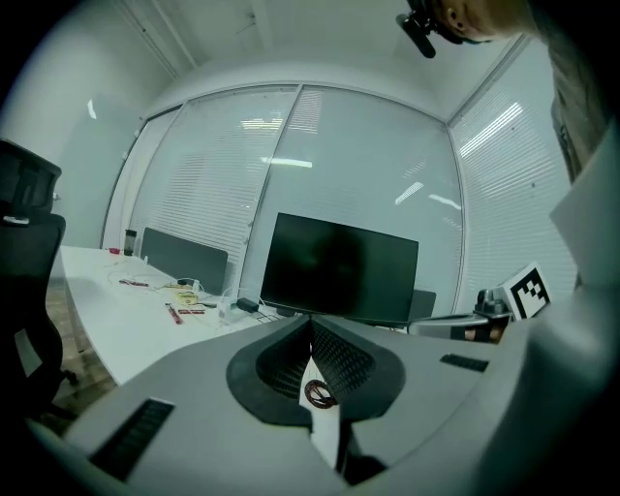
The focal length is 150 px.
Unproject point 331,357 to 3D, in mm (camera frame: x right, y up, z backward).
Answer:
(13, -66, -74)

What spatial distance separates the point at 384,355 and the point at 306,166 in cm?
85.3

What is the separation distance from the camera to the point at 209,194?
0.76 metres

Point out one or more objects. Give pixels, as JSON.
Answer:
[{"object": "small black cable coil", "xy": [317, 393]}]

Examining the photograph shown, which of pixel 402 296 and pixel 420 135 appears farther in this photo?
pixel 420 135

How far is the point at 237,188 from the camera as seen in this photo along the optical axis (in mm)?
748

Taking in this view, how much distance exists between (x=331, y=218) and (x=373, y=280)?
35.5 cm

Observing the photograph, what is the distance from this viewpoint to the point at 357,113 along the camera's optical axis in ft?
2.55

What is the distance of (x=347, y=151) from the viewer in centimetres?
74.7

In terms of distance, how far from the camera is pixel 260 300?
52.0 cm

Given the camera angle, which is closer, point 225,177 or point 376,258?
point 376,258

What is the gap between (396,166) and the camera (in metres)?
0.73

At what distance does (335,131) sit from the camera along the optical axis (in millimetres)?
765

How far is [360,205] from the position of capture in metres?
0.71

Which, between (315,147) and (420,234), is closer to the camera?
(420,234)

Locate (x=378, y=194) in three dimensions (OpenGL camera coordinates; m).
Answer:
(0.370, 0.280, -0.717)

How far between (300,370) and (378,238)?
558 mm

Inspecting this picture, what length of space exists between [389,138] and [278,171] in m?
0.75
